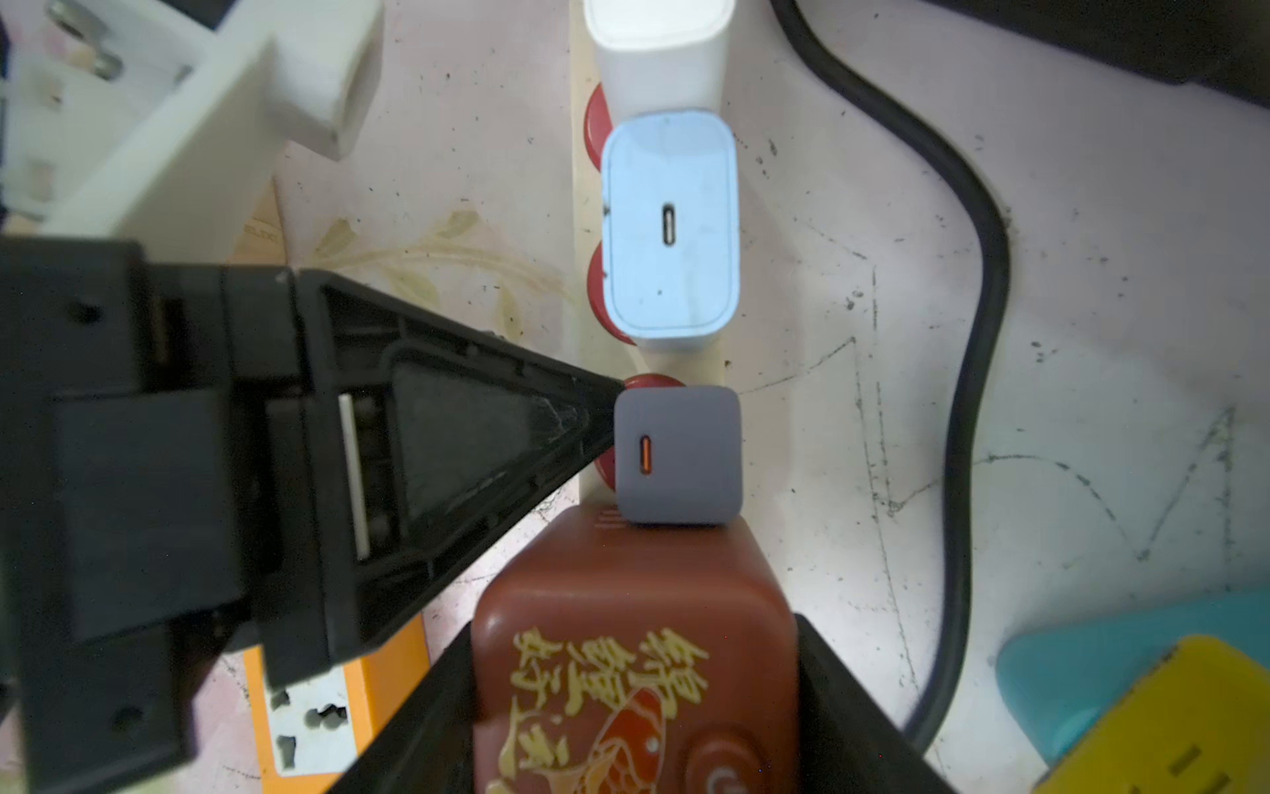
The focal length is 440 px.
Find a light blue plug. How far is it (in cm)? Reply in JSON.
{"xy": [667, 169], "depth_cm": 9.1}
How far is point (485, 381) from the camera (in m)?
0.10
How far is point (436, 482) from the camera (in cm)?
9.7
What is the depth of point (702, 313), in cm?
9.0
